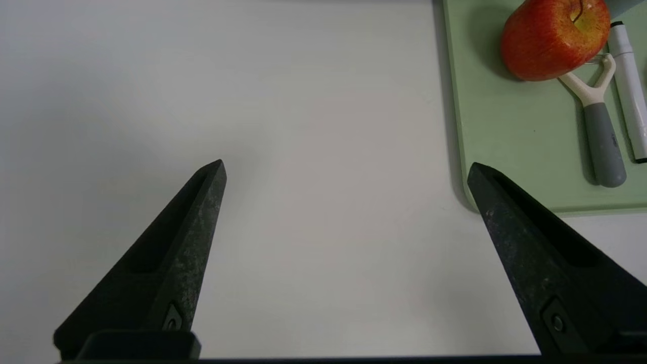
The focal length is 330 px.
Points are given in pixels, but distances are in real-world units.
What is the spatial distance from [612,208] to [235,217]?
36.7cm

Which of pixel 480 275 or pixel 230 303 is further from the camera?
pixel 480 275

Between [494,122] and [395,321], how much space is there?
21.3cm

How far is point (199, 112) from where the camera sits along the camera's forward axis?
0.947 ft

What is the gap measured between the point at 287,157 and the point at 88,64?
7.58 inches

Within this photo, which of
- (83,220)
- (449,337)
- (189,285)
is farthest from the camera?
(449,337)

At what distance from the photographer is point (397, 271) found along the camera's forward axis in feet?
0.949

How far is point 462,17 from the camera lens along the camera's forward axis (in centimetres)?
33.4

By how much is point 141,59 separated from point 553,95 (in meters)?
0.404

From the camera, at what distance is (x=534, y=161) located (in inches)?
12.59

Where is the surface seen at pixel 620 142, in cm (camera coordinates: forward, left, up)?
(33.4, -30.9, 4.3)

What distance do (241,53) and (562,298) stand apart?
0.300m

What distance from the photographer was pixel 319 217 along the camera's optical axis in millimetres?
288

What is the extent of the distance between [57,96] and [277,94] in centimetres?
18.7

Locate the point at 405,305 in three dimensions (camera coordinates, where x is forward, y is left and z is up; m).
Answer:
(0.286, -0.072, -0.106)

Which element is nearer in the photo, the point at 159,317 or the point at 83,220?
the point at 159,317

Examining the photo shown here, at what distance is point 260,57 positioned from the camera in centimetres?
30.3

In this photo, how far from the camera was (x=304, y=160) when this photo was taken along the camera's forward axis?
29.4 centimetres

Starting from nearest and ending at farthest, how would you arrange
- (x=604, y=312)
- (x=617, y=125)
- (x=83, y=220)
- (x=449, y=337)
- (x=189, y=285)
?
(x=604, y=312)
(x=189, y=285)
(x=83, y=220)
(x=449, y=337)
(x=617, y=125)

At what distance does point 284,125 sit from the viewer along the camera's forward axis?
0.296 meters

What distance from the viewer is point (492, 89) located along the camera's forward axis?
0.326 m

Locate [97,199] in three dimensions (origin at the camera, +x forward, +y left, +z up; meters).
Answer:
(0.268, 0.187, -0.013)

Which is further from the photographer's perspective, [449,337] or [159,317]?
[449,337]
